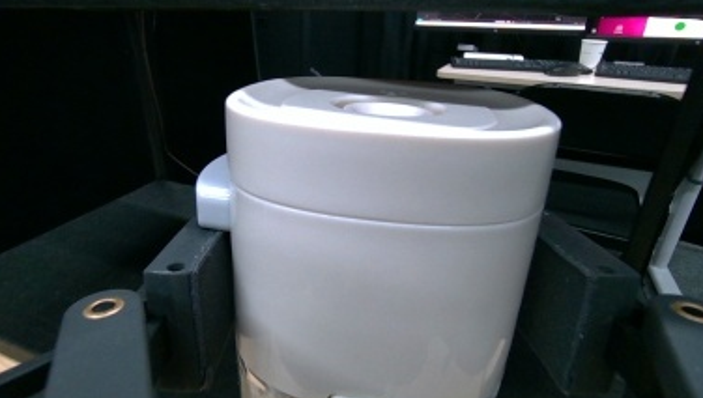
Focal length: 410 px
> From the camera, how far is the container at column 387, row 251 (mm)? Return JSON.
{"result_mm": 63}
